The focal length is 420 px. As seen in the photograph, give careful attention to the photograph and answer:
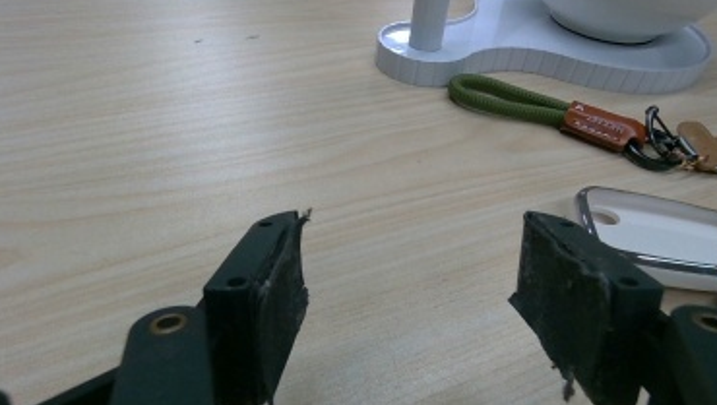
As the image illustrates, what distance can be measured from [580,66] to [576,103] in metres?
0.051

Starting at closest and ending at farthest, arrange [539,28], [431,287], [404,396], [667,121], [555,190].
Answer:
[404,396], [431,287], [555,190], [667,121], [539,28]

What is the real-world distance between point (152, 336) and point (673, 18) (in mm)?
315

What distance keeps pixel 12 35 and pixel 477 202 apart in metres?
0.276

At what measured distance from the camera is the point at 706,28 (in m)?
0.361

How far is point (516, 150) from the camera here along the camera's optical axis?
202mm

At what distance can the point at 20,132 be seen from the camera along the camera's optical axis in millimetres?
186

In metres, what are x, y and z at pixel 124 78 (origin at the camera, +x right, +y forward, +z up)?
(-0.122, 0.226, 0.065)

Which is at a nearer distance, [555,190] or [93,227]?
[93,227]

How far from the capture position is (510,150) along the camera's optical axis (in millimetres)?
202

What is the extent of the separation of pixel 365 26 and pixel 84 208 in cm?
22.0

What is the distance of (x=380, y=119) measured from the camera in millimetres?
214

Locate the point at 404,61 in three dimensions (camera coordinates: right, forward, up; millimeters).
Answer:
(26, 238, 80)

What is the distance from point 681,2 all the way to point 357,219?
0.772ft

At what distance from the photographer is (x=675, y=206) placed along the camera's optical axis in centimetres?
15.8

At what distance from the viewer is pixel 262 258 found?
7.6 centimetres

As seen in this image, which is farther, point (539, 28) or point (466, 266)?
point (539, 28)

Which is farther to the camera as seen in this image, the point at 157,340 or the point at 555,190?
the point at 555,190

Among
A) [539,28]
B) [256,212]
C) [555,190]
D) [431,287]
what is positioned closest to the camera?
[431,287]

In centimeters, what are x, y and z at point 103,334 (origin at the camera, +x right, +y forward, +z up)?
(-7.2, 12.1, -3.8)

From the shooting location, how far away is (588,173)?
0.634 feet

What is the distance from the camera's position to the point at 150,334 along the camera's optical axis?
0.210 ft

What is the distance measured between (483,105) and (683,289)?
0.125 meters
